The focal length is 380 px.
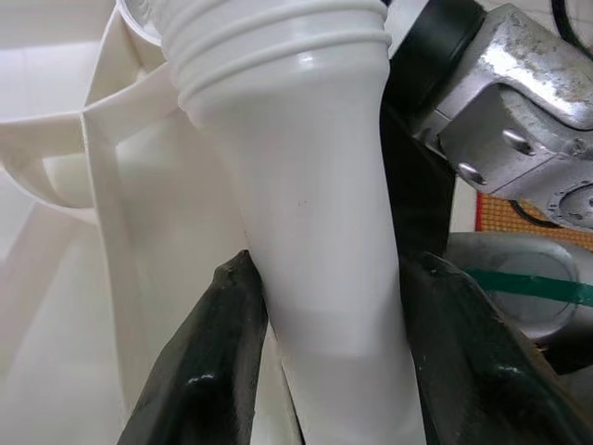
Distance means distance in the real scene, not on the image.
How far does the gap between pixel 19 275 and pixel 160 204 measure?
62 millimetres

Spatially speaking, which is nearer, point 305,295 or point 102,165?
point 305,295

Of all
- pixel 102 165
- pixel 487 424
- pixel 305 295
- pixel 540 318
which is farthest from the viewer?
pixel 540 318

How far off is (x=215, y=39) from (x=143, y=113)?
0.118m

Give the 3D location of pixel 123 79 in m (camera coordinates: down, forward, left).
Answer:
(-0.066, 0.168, 0.080)

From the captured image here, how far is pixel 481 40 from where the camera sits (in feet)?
0.406

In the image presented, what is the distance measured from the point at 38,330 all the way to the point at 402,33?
7.02 inches

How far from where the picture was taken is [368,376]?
0.086 m

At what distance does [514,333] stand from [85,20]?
0.668ft

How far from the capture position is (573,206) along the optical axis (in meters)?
0.146

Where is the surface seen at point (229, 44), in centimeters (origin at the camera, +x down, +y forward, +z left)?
(-3.1, 6.3, 1.2)

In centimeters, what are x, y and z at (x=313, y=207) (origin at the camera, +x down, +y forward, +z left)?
(-0.4, 7.5, -0.3)

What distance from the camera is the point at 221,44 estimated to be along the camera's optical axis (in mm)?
63

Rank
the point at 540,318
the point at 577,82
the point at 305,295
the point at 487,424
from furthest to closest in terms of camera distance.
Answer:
the point at 540,318 > the point at 577,82 > the point at 305,295 > the point at 487,424

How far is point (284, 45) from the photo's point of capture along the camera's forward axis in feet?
0.202

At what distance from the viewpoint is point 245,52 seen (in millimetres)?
62

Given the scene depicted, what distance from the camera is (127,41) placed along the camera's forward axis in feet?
0.534

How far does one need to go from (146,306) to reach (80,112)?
0.086 metres

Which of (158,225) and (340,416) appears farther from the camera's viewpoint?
(158,225)

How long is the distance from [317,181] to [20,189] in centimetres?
13.5

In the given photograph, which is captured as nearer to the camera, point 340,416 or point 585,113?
point 340,416

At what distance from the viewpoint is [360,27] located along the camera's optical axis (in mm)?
65

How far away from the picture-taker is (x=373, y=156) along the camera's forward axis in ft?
0.257
